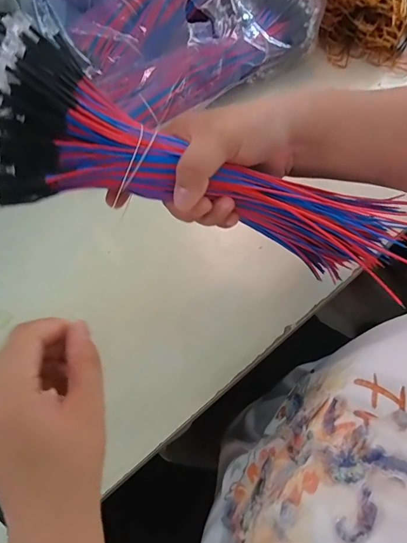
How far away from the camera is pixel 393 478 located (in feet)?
0.607

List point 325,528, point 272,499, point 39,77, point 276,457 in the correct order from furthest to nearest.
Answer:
point 276,457 > point 272,499 > point 39,77 > point 325,528

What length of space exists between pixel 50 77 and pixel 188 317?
0.328 meters

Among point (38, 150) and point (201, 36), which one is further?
point (201, 36)

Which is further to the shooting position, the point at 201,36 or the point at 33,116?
the point at 201,36

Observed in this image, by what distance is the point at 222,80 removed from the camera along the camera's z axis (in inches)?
18.62

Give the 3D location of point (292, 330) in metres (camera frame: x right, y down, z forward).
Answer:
(0.092, 0.062, 0.364)

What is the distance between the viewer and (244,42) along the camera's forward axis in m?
0.471

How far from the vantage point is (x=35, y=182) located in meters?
0.219

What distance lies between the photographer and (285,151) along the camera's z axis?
268mm

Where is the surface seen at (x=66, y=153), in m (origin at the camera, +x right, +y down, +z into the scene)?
(-0.083, -0.072, 0.220)

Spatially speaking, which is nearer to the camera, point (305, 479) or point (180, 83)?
point (305, 479)

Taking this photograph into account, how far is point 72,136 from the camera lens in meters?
0.217

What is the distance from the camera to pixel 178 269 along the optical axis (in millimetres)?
482

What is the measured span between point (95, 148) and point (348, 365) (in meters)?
0.241

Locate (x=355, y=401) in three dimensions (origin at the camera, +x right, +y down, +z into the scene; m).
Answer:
(0.103, 0.088, 0.235)

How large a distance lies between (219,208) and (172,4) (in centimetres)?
39.1

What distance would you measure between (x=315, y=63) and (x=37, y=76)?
0.472 metres

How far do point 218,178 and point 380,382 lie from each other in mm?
174

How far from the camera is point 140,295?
468 mm

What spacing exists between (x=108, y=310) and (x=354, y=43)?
1.715 ft

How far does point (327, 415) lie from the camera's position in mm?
249

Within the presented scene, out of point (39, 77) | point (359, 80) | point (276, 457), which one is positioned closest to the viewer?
point (39, 77)
